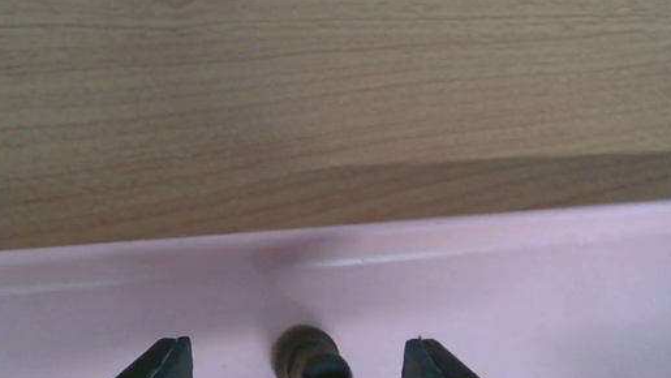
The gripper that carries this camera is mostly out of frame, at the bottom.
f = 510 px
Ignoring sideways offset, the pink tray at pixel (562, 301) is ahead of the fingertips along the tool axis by 39 mm.
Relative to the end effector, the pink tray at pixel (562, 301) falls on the right.
